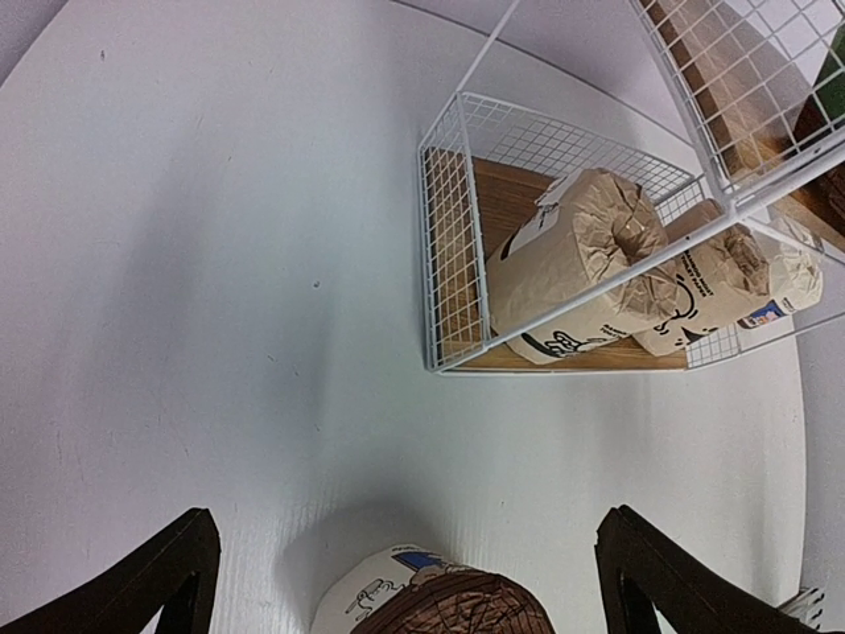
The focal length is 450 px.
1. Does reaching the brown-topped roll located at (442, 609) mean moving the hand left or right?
right
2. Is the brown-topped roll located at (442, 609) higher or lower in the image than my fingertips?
lower
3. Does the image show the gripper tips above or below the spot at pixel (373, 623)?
above
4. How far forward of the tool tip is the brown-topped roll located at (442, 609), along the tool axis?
35 mm
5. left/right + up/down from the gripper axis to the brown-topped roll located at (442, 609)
15 mm right / 106 mm down
